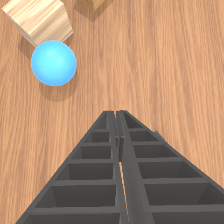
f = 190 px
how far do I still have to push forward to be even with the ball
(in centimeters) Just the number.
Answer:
9.2
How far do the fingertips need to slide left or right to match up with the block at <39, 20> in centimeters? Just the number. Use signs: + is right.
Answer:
-6.2
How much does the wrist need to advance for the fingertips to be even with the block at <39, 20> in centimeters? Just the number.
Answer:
12.5
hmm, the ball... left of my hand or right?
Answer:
left
